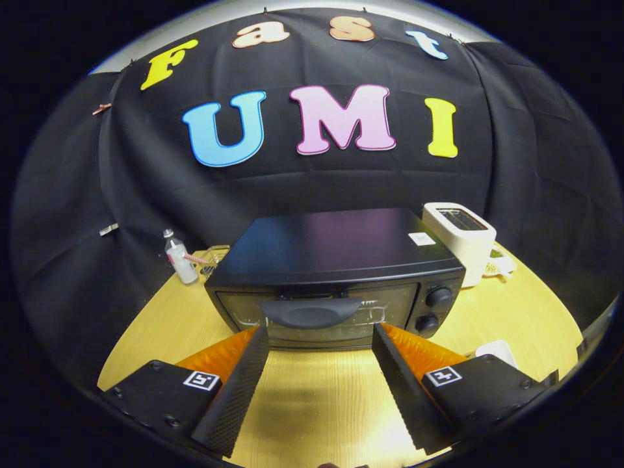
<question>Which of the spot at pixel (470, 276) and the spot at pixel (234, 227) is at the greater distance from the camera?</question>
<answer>Looks like the spot at pixel (234, 227).</answer>
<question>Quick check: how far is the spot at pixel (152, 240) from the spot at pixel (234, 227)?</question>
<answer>Around 41.1 centimeters, point to point.</answer>
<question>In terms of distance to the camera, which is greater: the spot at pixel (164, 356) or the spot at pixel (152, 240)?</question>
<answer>That would be the spot at pixel (152, 240).</answer>
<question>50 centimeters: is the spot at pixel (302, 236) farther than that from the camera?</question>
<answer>nope</answer>
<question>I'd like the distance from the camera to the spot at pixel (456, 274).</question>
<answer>Around 20.4 centimeters.</answer>
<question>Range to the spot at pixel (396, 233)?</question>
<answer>The depth is 29.8 centimeters.</answer>
